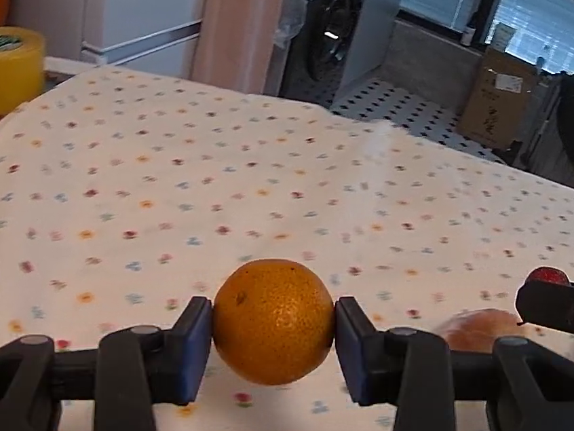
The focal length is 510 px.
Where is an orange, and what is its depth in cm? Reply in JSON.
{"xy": [271, 309], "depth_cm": 13.8}
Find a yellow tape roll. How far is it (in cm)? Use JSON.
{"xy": [0, 64], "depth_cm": 34.1}
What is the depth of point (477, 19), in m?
2.486
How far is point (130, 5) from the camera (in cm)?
87.7
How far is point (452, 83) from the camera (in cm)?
259.4
